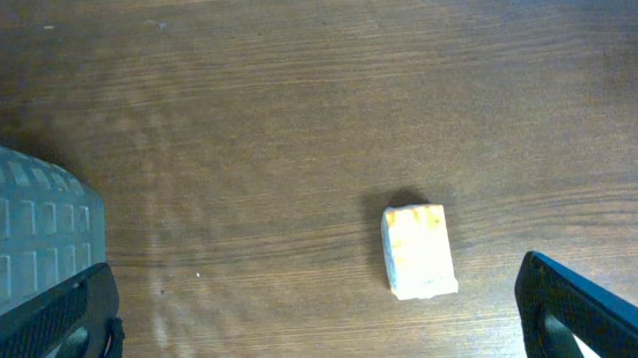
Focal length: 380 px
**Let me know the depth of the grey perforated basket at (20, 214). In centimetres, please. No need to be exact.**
The distance from the camera to the grey perforated basket is 24 centimeters.

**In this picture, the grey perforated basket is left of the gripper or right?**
The lateral correction needed for the grey perforated basket is to the left.

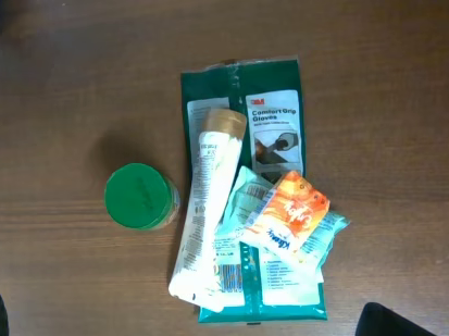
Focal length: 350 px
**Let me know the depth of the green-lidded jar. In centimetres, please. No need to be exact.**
The distance from the camera to the green-lidded jar is 35 centimeters.

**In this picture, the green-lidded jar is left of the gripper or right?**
The lateral correction needed for the green-lidded jar is to the left.

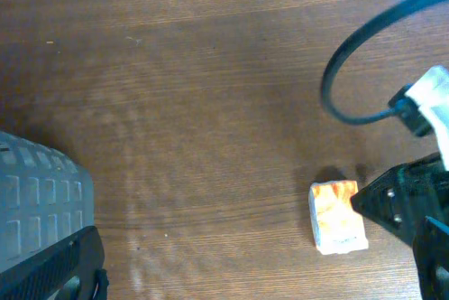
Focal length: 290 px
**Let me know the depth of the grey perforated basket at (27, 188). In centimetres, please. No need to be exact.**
The distance from the camera to the grey perforated basket is 24 centimeters.

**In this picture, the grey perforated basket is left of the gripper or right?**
The lateral correction needed for the grey perforated basket is to the left.

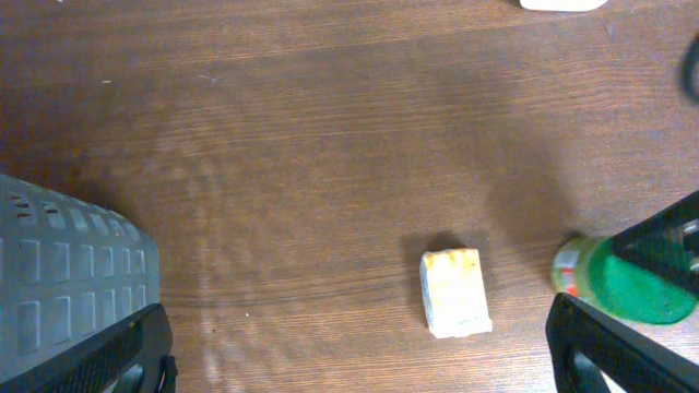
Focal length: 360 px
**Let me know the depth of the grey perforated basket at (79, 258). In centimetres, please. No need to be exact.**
The distance from the camera to the grey perforated basket is 24 centimeters.

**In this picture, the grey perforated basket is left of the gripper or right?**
The lateral correction needed for the grey perforated basket is to the left.

